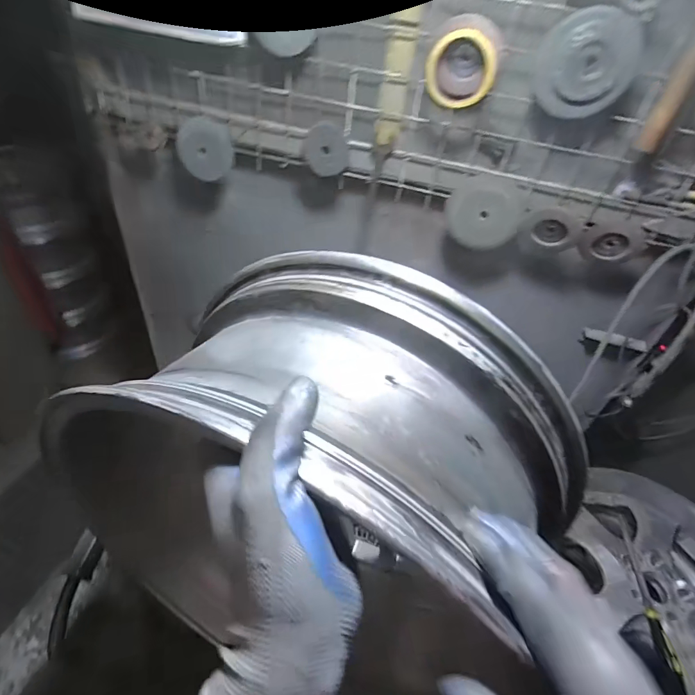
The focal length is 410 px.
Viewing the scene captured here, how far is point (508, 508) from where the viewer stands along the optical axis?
321mm

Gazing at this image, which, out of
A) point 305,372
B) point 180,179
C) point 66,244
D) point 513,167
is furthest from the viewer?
point 66,244

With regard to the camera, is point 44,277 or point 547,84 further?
point 44,277

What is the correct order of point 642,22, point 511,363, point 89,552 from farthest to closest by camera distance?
point 89,552 → point 642,22 → point 511,363

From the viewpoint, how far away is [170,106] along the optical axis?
728 millimetres

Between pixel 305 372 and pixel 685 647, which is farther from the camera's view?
pixel 685 647

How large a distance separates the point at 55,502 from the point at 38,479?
0.087 m

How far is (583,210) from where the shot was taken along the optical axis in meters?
0.643

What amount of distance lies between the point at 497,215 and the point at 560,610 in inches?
23.82

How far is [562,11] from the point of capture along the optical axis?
1.684 feet

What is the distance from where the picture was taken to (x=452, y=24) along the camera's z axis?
55.3 cm

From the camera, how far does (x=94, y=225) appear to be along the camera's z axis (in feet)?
5.337

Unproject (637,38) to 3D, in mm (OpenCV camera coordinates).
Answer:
(357, -380, 507)

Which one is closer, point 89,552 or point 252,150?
point 89,552

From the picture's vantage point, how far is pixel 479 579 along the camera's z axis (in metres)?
0.241

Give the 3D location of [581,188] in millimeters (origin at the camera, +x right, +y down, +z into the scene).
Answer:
(361, -245, 636)

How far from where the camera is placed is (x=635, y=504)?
2.941 ft

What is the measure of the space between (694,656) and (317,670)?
84.3 centimetres

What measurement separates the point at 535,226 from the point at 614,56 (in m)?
0.231

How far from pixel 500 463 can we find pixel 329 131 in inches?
22.96

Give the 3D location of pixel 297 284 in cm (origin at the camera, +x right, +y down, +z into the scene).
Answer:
(-4.9, -6.1, 39.8)

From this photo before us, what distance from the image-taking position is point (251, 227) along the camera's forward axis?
2.712ft

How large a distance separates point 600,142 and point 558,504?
1.700ft
